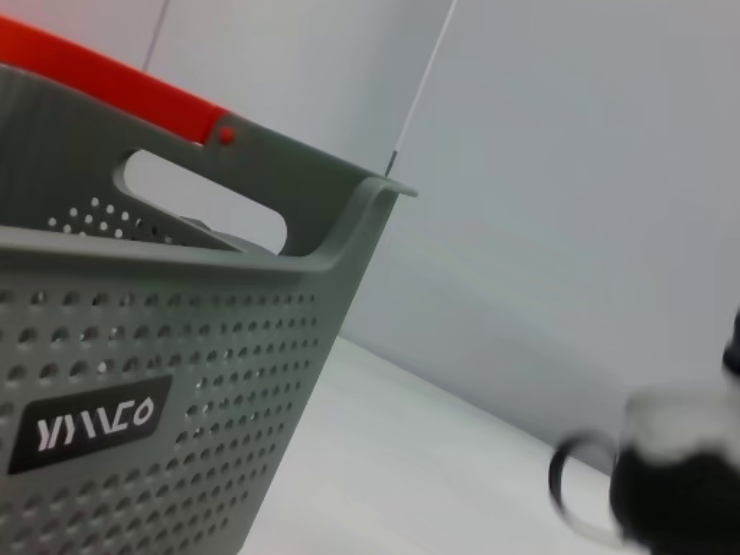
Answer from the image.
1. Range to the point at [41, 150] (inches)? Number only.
19.2
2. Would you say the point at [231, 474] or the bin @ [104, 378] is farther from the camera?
point at [231, 474]
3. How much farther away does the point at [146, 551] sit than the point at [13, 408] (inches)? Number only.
3.3
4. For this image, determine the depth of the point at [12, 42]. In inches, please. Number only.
18.5
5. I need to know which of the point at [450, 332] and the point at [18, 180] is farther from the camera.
point at [450, 332]
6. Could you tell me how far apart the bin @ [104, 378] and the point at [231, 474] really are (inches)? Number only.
4.5
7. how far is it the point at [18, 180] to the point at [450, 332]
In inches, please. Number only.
20.0
